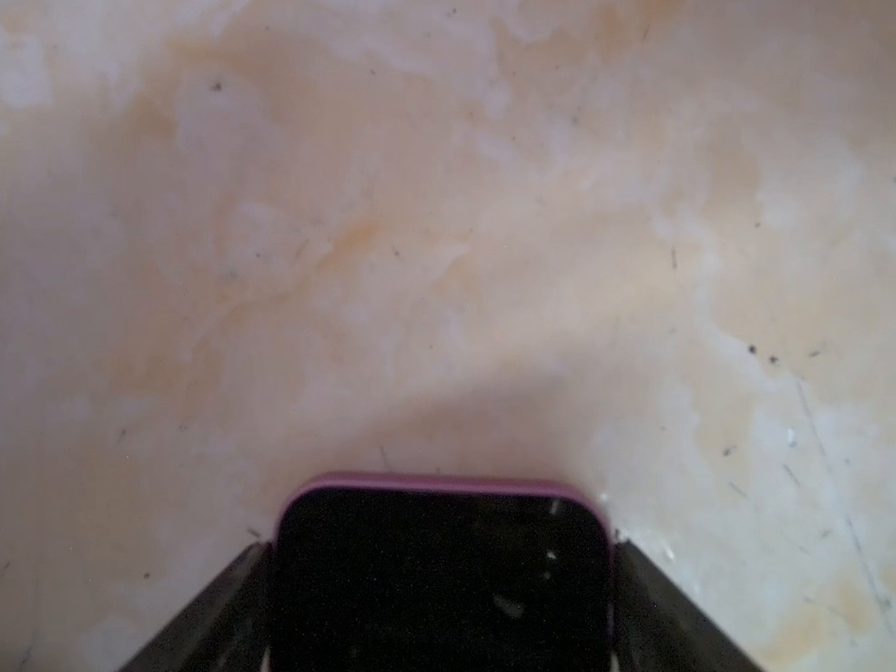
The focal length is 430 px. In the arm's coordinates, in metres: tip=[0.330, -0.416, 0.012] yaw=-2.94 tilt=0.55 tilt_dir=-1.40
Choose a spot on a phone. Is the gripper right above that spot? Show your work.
Phone: at (442, 582)
Spot straight below the gripper: (436, 573)
Offset right in the picture ≈ 0.002 m
Offset up in the picture ≈ -0.001 m
Picture right, in the arm's axes = (cos(yaw), sin(yaw)) = (cos(-2.94), sin(-2.94)) = (-0.980, -0.200)
Picture up, in the arm's axes = (-sin(yaw), cos(yaw)) = (0.200, -0.980)
Move = offset right × picture right + offset up × picture up = 0.002 × (-0.980, -0.200) + (-0.001) × (0.200, -0.980) = (-0.002, 0.001) m
New position = tip + move = (0.330, -0.416) + (-0.002, 0.001) = (0.328, -0.415) m
Length of the move = √((-0.002)² + 0.001²) = 0.002 m
Lined up (within 0.02 m)? 0.002 < 0.02, so yes
